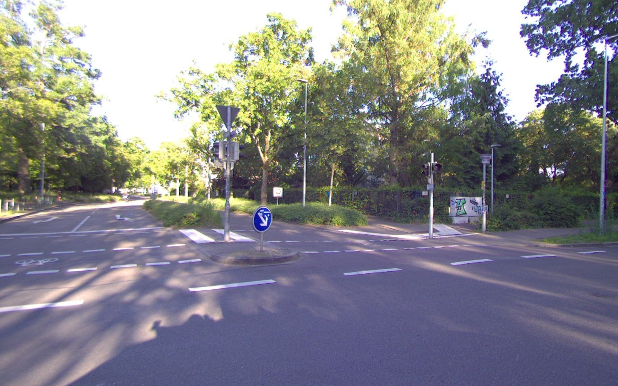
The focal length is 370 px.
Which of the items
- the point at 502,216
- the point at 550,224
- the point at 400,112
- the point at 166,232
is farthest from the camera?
the point at 400,112

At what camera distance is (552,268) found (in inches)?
315

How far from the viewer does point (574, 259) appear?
9403 millimetres

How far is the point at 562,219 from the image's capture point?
1963cm

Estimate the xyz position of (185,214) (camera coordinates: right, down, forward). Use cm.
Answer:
(-518, 88, 1622)

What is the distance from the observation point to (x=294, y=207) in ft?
75.0

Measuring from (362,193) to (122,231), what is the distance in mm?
15289

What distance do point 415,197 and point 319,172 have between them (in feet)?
52.2

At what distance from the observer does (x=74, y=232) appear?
14354mm

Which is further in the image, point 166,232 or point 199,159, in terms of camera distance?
point 199,159

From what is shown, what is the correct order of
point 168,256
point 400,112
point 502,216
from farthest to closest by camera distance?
point 400,112 → point 502,216 → point 168,256

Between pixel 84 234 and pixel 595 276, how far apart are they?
49.4 ft

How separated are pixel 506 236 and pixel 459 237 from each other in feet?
6.85

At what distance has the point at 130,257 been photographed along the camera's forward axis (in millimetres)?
9208

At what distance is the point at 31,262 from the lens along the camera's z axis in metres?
8.73

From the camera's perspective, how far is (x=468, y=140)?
90.6 ft

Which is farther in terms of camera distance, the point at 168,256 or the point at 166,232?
the point at 166,232

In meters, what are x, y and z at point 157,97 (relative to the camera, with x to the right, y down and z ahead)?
(-10.59, -6.48, 27.05)

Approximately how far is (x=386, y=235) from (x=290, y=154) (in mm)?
15398

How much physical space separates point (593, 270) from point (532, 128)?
125 ft

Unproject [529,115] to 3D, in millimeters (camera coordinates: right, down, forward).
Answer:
(24974, -8468, 40692)

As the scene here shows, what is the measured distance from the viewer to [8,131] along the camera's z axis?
34.8m

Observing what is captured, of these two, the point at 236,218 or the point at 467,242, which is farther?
the point at 236,218
